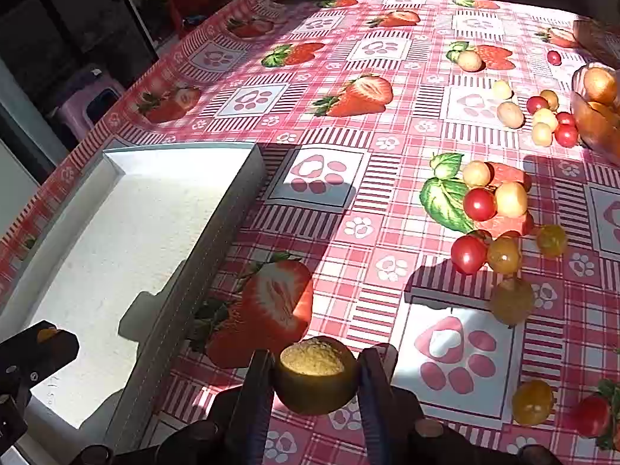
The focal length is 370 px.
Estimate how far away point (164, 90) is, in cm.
42.3
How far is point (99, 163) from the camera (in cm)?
33.5
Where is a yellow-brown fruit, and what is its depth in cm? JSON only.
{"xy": [317, 383], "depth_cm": 11.0}
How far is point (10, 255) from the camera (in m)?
0.281
